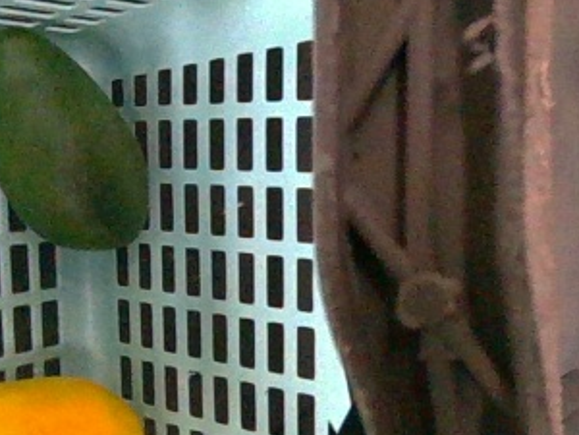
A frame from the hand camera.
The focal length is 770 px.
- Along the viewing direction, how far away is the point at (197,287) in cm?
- Estimated at 33.0 cm.
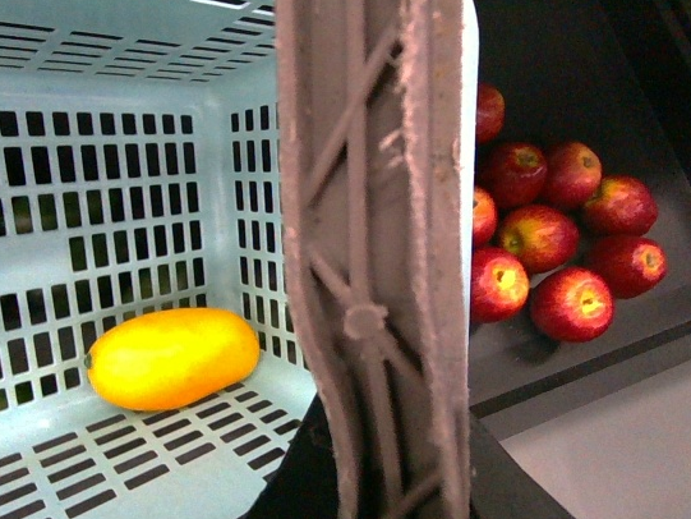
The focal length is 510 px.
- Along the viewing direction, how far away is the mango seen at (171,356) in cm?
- Estimated at 29.4 cm.
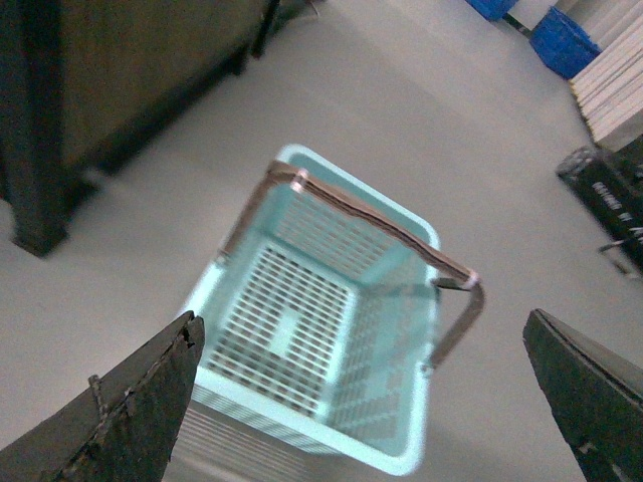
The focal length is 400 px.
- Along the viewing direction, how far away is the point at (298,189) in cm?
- Estimated at 40.2 cm.
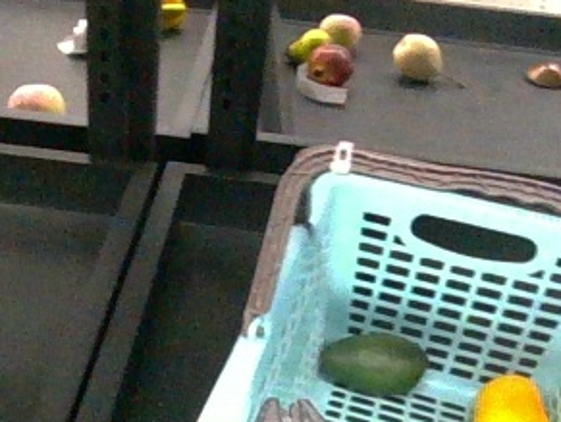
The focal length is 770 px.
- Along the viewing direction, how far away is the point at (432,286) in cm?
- Estimated at 72.1 cm.
